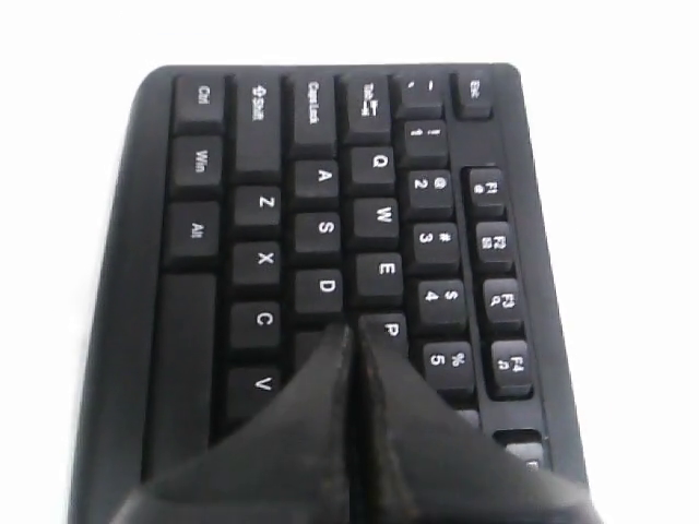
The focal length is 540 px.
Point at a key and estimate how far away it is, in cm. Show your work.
Position in the image: (258, 92)
Opposite edges: (235, 128), (280, 128)
Size in the image = 280 - 235 = 45 px
True size ≈ 1.5 cm
Distance = focal length * true size / size in the image = 540 * 1.5 / 45 = 18.0 cm
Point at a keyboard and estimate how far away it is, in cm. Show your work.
Position in the image: (292, 201)
Opposite edges: (98, 297), (548, 260)
Size in the image = sqrt((548 - 98)^2 + (297 - 260)^2) = 452 px
True size ≈ 14.3 cm
Distance = focal length * true size / size in the image = 540 * 14.3 / 452 = 17.1 cm
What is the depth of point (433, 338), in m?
0.164
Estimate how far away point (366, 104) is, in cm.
18.7
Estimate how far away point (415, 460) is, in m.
0.063
